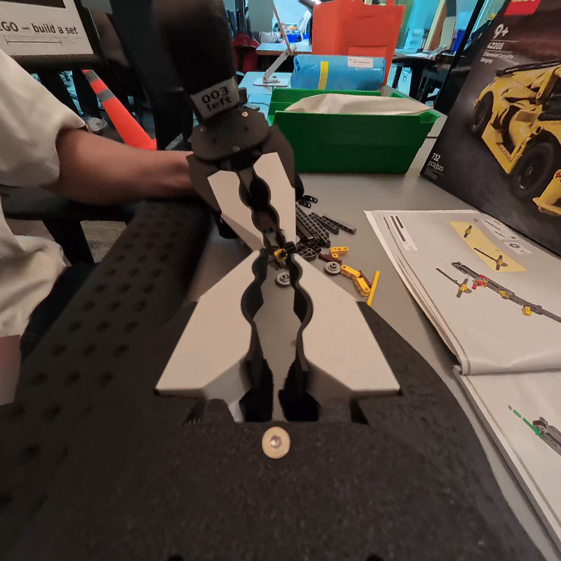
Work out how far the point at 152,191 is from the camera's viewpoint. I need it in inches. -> about 13 inches
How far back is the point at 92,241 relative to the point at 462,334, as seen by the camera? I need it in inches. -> about 46 inches
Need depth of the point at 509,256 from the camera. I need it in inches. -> about 12 inches
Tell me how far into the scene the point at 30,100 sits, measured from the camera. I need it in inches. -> about 11 inches
